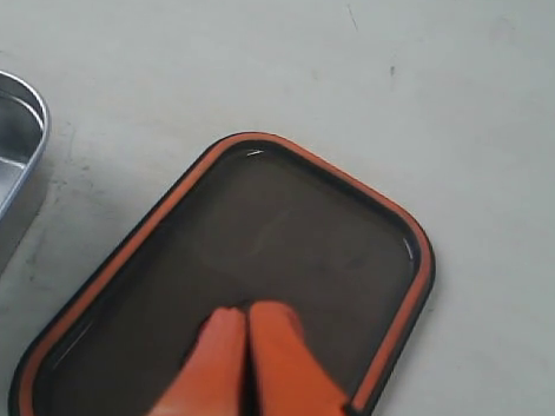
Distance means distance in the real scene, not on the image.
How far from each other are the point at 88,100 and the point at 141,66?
0.05 m

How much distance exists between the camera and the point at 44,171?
31.1 centimetres

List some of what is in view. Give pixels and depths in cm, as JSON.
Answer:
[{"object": "upturned lid", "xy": [317, 219], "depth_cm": 35.3}]

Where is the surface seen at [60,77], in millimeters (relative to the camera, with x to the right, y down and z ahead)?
(-145, -87, 380)

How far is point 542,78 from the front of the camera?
0.45 metres

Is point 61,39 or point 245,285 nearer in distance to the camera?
point 245,285

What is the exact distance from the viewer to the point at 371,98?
0.41 meters

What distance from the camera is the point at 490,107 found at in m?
0.43

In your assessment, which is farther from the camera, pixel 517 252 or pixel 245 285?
pixel 517 252

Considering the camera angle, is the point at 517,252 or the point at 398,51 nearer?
the point at 517,252

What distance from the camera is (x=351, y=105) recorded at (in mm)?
407

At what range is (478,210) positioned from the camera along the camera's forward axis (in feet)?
1.24

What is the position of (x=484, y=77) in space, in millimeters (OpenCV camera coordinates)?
(153, -97, 441)

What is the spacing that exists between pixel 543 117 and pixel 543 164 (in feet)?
0.14

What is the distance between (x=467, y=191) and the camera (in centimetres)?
38.5

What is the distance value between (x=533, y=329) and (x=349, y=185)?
13.1cm

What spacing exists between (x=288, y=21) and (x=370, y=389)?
0.903ft

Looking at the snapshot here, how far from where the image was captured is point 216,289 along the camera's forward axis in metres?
0.32
